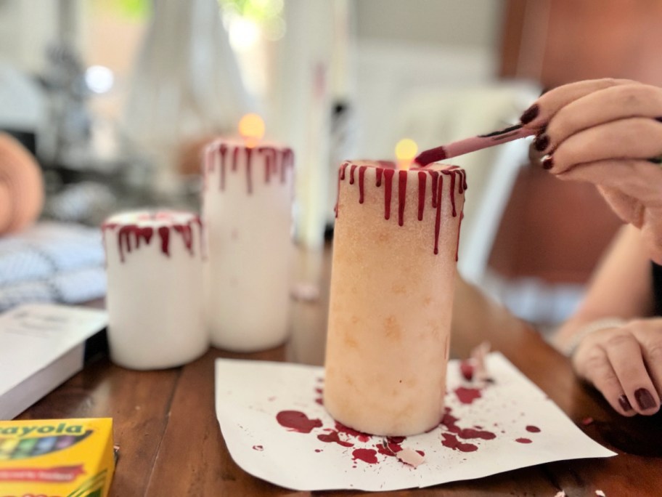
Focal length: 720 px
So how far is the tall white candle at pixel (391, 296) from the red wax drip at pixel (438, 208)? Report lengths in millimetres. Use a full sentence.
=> The red wax drip at pixel (438, 208) lies at a distance from the tall white candle at pixel (391, 296) of about 58 millimeters.
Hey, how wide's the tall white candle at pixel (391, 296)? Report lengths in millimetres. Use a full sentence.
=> Edge to edge, the tall white candle at pixel (391, 296) spans 72 millimeters.
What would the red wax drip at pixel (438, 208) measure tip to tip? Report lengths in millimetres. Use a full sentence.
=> Measured along its longest side, the red wax drip at pixel (438, 208) is about 45 millimeters.
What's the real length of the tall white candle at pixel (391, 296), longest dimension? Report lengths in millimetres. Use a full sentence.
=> End to end, the tall white candle at pixel (391, 296) spans about 155 millimeters.
